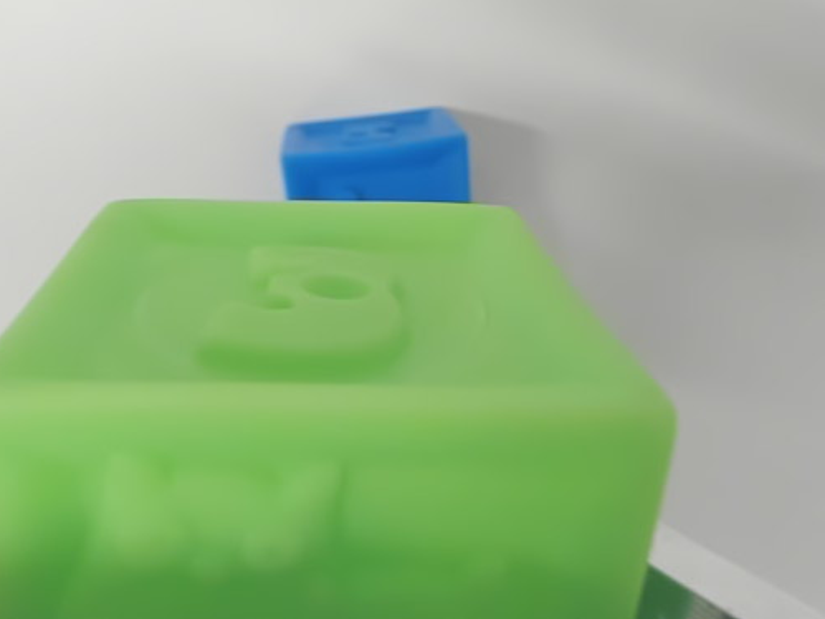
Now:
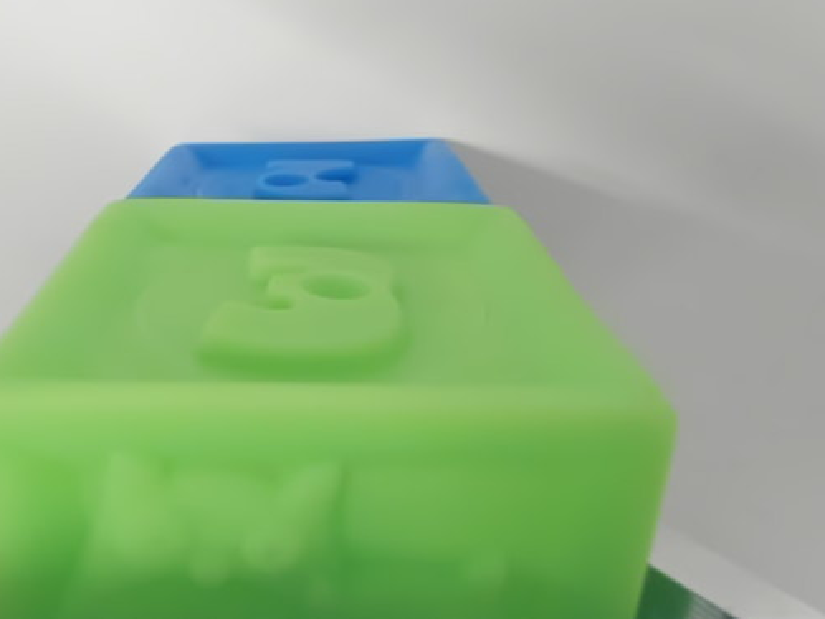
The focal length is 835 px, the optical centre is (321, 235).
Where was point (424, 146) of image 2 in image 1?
[430, 111]
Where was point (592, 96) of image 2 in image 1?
[522, 75]
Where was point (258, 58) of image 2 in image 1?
[333, 71]
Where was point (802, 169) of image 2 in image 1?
[647, 105]
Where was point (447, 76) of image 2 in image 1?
[439, 71]
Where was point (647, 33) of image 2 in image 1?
[549, 37]
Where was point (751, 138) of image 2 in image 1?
[615, 90]
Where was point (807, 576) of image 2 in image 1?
[688, 354]
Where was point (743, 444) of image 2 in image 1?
[636, 272]
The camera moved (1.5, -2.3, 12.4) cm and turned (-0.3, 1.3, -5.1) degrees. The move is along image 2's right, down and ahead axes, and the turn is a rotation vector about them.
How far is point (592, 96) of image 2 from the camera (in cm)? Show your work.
Same point in image 1: (522, 75)
Lens distortion: small
With the camera's turn undone = (522, 75) rotated by (0.3, -1.3, 5.1) degrees = (516, 89)
Disparity in x = 516 - 592 = -76 px
Pixels from centre = 516 - 321 = 195 px
Depth = (focal length * move right - pixels from centre * move ahead) / disparity = (835 * 1.5 - 195 * 12.4) / (-76) = (1252.5 - 2418) / (-76) = -1165.5 / (-76) = 15.3 cm
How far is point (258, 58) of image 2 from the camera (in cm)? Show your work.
Same point in image 1: (333, 71)
Lens distortion: small
With the camera's turn undone = (333, 71) rotated by (0.3, -1.3, 5.1) degrees = (329, 67)
Disparity in x = 329 - 258 = 71 px
Pixels from centre = 329 - 321 = 8 px
Depth = (focal length * move right - pixels from centre * move ahead) / disparity = (835 * 1.5 - 8 * 12.4) / 71 = (1252.5 - 99.2) / 71 = 1153.3 / 71 = 16.2 cm
